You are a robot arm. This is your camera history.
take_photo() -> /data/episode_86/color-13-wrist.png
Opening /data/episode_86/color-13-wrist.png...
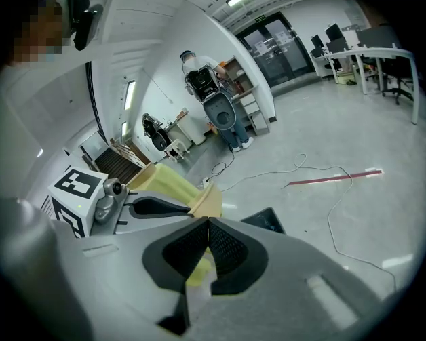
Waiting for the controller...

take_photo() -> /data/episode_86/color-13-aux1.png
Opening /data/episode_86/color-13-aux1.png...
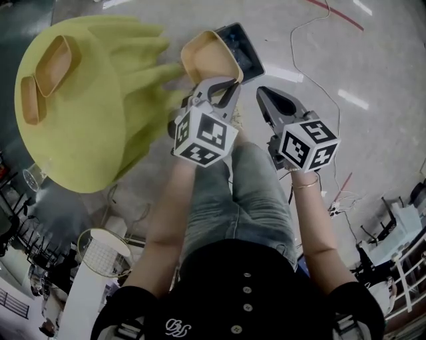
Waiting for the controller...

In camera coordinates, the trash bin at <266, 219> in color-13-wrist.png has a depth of 0.49 metres.
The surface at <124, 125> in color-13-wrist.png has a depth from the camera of 3.12 metres.
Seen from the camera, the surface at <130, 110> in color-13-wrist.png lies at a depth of 2.99 metres.
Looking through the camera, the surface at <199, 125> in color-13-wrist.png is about 2.43 metres away.
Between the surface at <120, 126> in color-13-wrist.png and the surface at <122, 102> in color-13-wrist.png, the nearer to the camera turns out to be the surface at <122, 102> in color-13-wrist.png.
